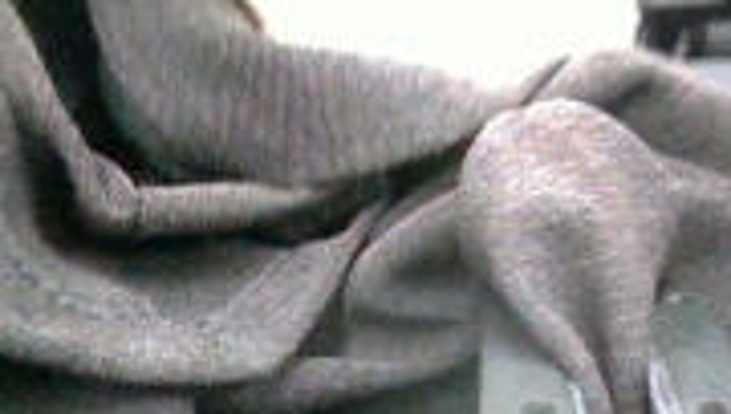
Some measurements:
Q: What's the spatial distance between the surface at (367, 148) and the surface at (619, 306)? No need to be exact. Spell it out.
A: six centimetres
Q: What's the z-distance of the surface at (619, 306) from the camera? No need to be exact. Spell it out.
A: nine centimetres
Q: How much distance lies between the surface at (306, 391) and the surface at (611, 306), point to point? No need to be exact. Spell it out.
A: four centimetres
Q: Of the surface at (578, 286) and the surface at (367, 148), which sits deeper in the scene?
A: the surface at (367, 148)
